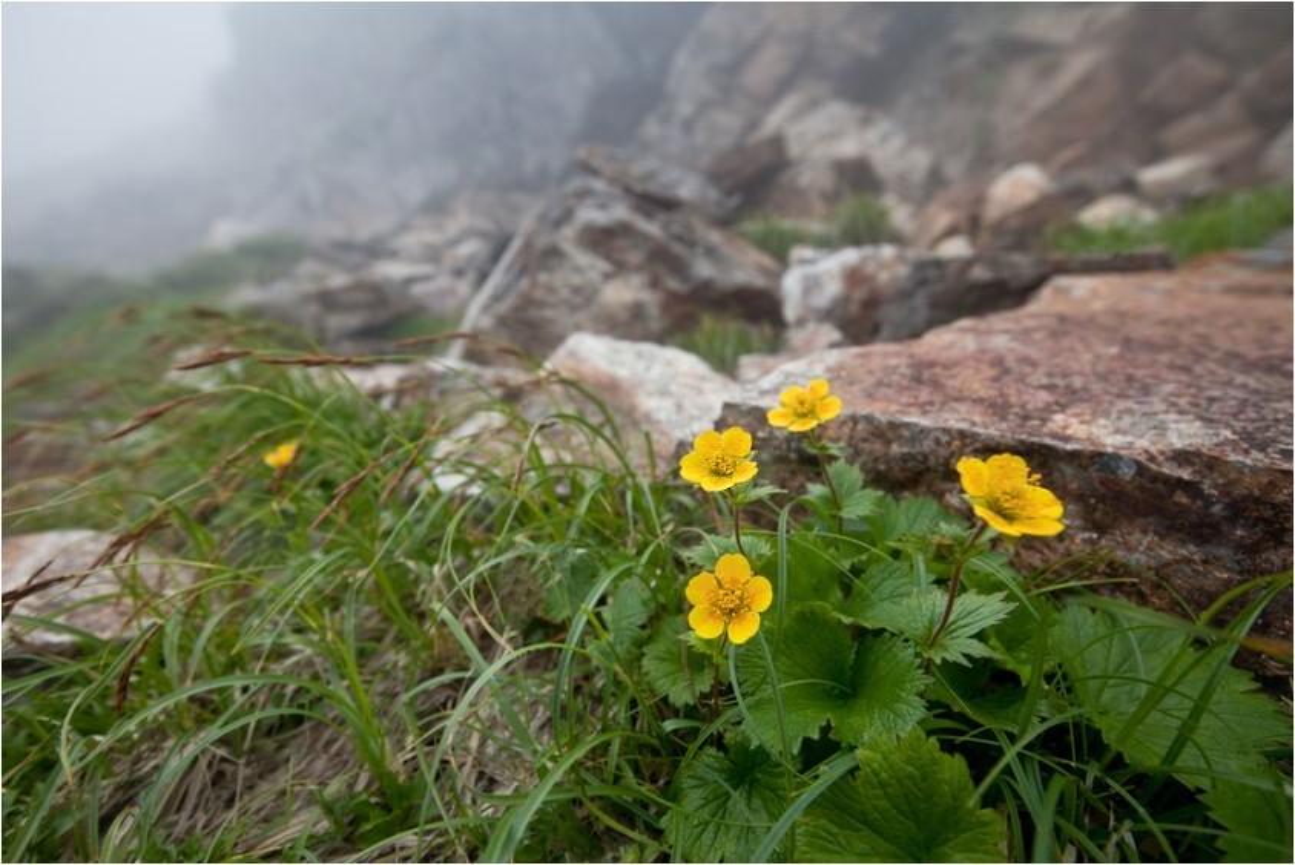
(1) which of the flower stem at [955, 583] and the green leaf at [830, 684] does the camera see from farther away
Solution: The green leaf is the farther one.
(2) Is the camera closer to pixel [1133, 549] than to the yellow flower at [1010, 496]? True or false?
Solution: False
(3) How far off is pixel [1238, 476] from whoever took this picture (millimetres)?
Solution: 199 mm from the camera.
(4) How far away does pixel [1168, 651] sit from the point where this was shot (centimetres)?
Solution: Somewhere near 18.2 cm.
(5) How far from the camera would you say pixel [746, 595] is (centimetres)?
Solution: 15.8 cm, roughly.
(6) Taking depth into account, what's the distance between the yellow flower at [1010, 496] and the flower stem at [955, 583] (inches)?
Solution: Around 0.8 in.
